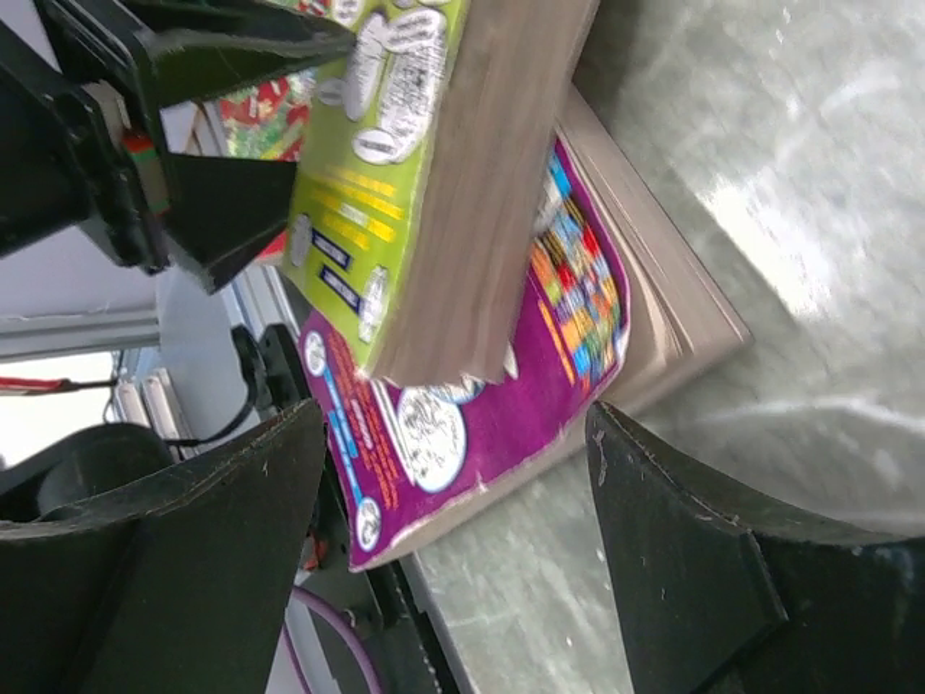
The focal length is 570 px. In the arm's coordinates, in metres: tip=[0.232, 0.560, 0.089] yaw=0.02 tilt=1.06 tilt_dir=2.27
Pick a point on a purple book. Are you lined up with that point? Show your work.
Purple book: pixel (422, 454)
Spot straight below the gripper: (544, 395)
Error right in the picture ≈ -0.065 m
Error up in the picture ≈ -0.036 m
Picture right, in the arm's axes = (cos(yaw), sin(yaw)) = (cos(0.02), sin(0.02)) = (1.000, 0.020)
Picture up, in the arm's axes = (-sin(yaw), cos(yaw)) = (-0.020, 1.000)
Move = error right · picture right + error up · picture up = -0.065 · (1.000, 0.020) + (-0.036) · (-0.020, 1.000) = (-0.064, -0.037) m
Target = tip + move = (0.232, 0.560) + (-0.064, -0.037) = (0.168, 0.523) m
Length of the move = √((-0.064)² + (-0.037)²) = 0.074 m
Lined up (within 0.02 m)? 0.074 ≥ 0.02, so no
